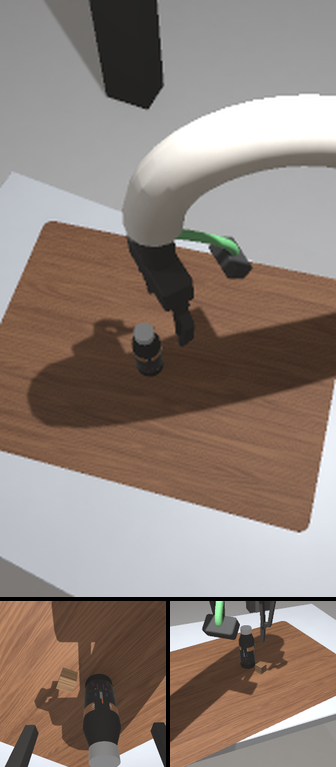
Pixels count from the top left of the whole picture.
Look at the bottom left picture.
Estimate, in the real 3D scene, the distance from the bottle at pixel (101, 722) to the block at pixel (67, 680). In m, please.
roughly 0.079m
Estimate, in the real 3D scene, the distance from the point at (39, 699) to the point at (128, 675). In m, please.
roughly 0.156m
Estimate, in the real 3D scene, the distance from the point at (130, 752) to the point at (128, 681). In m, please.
roughly 0.224m
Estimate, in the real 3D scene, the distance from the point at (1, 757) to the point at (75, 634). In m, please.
roughly 0.381m
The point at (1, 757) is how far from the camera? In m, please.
roughly 0.384m
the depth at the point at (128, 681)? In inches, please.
roughly 8.8in
